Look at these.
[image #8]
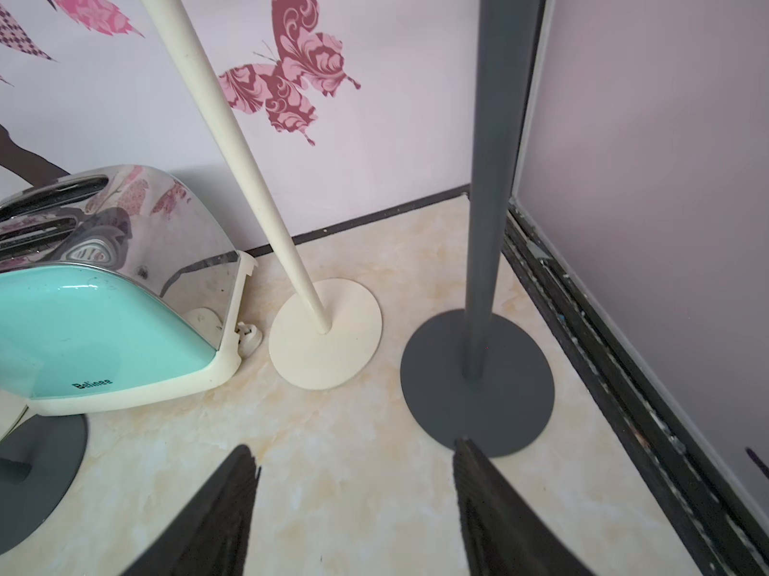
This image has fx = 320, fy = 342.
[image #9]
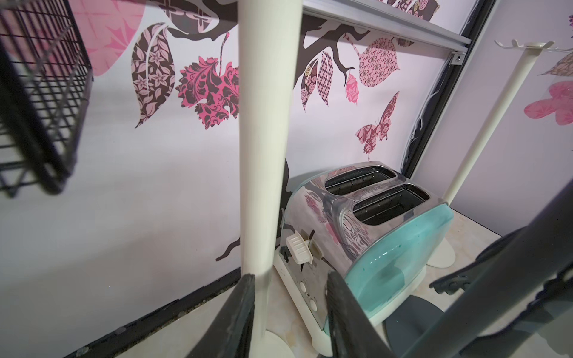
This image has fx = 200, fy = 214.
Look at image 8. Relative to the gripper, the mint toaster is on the left.
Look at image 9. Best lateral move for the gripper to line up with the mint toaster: right.
